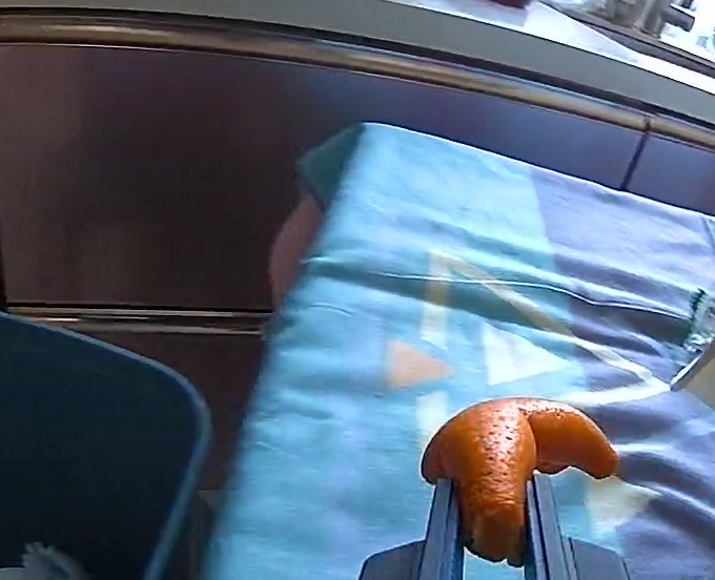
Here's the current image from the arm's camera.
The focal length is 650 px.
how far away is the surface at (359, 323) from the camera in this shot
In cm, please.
28.4 cm.
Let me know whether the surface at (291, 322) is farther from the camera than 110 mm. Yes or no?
Yes.
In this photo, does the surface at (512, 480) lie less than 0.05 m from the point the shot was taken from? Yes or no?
No.
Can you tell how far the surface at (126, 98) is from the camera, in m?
0.573 m.
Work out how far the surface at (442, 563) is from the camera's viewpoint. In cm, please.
9.2 cm.
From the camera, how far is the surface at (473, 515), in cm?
10.4 cm.
